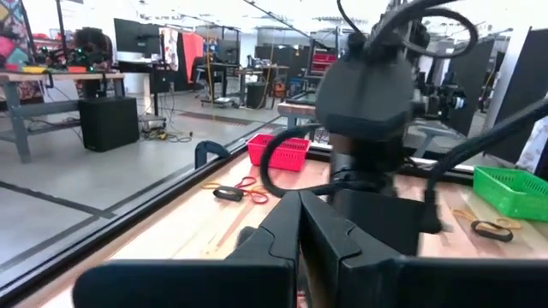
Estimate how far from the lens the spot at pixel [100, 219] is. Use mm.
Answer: Approximately 1908 millimeters.
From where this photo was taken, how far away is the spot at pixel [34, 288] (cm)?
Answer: Approximately 29.0 centimeters.
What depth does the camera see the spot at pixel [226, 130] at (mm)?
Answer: Approximately 4500 millimeters.
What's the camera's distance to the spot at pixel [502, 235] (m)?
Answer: Approximately 0.448 meters.
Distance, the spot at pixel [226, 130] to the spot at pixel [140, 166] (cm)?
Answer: Approximately 183.2 centimeters.
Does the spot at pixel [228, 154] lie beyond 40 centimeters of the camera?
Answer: Yes.
